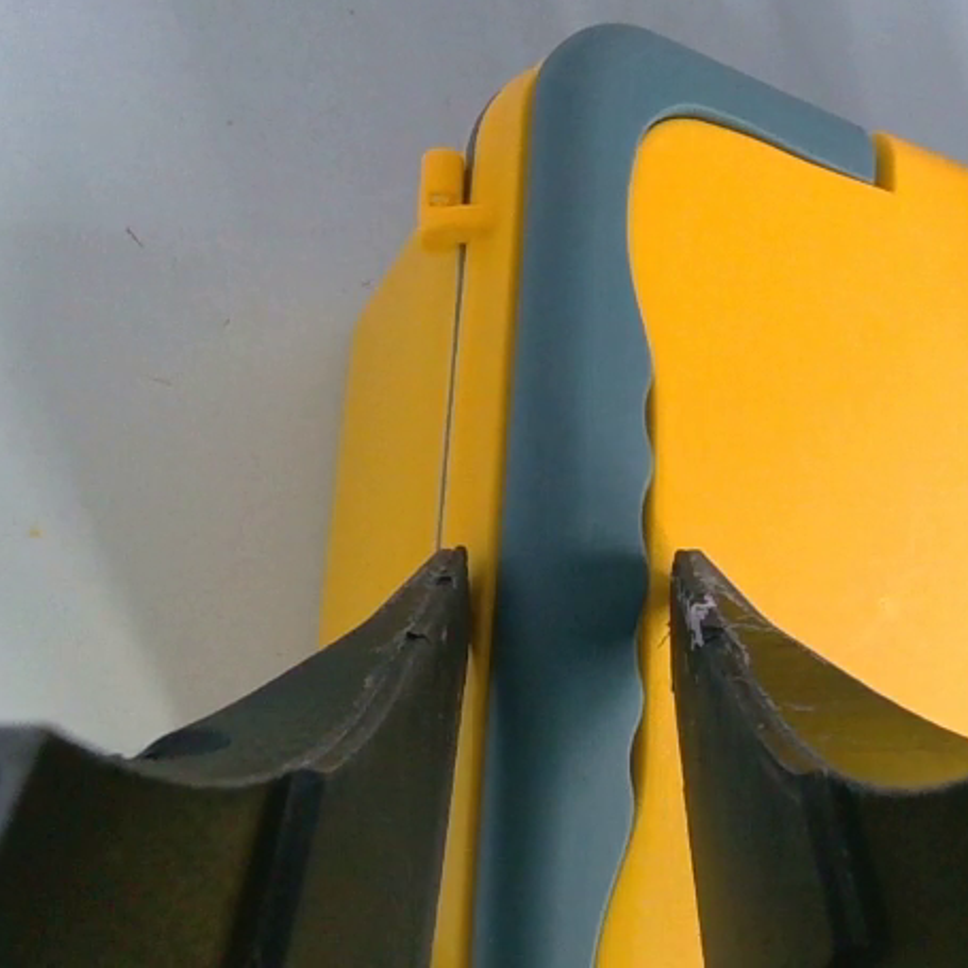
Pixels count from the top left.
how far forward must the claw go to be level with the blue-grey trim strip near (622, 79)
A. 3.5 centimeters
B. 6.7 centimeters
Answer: B
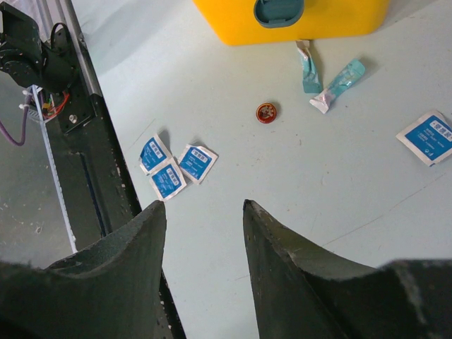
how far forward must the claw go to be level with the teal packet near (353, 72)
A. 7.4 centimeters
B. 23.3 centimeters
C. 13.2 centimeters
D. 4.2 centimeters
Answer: B
